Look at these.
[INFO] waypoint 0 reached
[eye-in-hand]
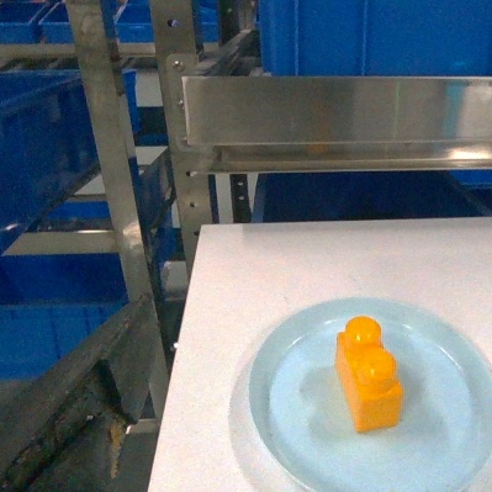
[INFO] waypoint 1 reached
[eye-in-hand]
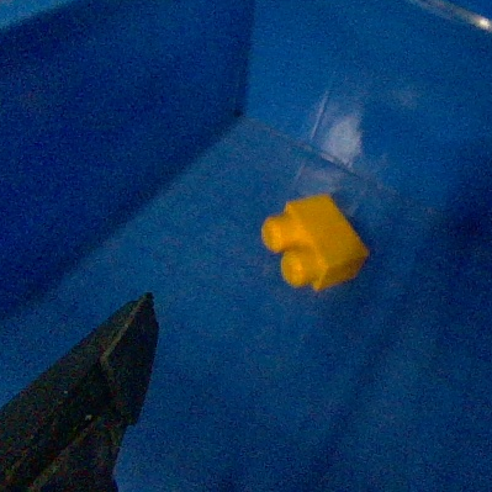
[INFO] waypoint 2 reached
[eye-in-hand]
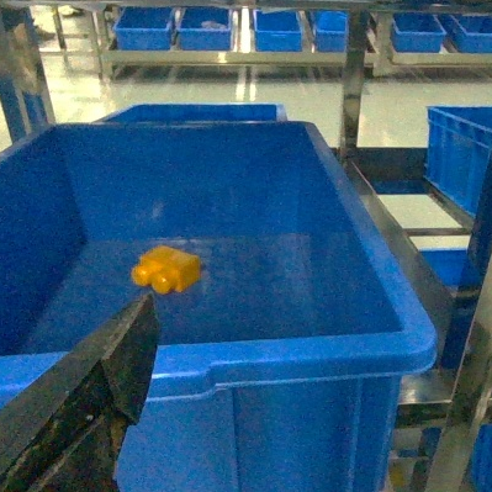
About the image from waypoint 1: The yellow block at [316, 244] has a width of 58 mm.
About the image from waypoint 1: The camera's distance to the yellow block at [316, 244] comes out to 348 mm.
